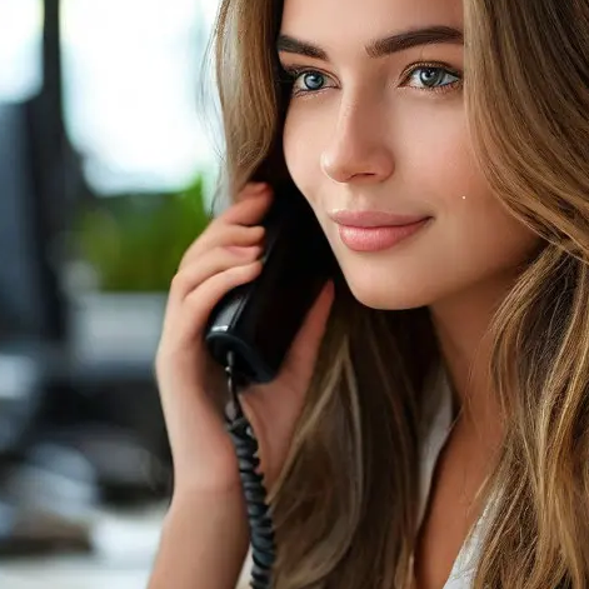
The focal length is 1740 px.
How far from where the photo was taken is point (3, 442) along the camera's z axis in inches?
129

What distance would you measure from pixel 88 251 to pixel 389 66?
4.28 meters

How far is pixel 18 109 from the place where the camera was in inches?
103

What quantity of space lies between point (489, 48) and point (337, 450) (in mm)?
423

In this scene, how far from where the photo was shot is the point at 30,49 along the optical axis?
21.0ft

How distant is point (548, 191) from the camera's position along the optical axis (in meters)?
1.16

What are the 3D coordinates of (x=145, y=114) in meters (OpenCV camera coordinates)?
(-0.54, -0.66, 6.45)

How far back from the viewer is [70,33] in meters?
6.38

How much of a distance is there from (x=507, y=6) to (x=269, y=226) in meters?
0.37

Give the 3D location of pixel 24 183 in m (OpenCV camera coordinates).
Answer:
(-0.40, -0.16, 2.62)

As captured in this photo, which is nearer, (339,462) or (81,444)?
(339,462)

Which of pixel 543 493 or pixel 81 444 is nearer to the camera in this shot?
pixel 543 493

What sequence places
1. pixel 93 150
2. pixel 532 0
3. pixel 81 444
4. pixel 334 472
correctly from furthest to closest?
1. pixel 93 150
2. pixel 81 444
3. pixel 334 472
4. pixel 532 0

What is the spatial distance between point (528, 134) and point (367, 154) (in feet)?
0.41

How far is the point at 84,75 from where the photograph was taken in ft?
21.0

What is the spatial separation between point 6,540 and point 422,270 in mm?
1426

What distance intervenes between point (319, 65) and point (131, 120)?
17.2ft

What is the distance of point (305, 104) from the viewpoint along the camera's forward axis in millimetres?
1322

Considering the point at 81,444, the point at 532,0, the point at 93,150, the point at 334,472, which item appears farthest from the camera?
the point at 93,150

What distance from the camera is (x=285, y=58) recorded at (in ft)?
4.28

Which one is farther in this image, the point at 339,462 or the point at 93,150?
the point at 93,150

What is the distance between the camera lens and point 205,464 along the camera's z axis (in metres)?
1.40

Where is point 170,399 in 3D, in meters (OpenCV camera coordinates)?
(-0.10, 0.09, 1.44)
